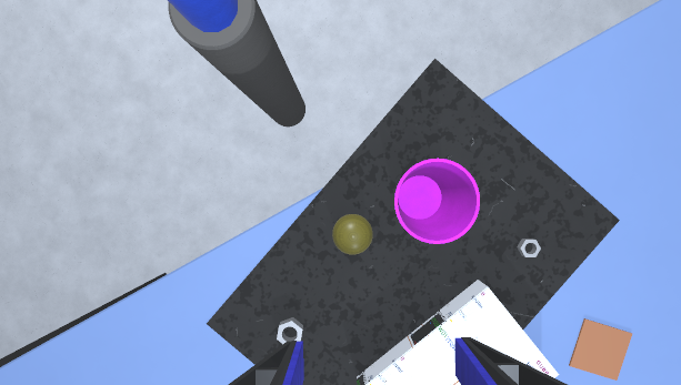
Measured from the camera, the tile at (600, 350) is 50 cm away.
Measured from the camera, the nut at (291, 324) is 48 cm away.
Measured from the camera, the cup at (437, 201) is 49 cm away.
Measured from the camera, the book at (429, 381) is 46 cm away.
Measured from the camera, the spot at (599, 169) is 49 cm away.
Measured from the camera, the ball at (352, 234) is 45 cm away.
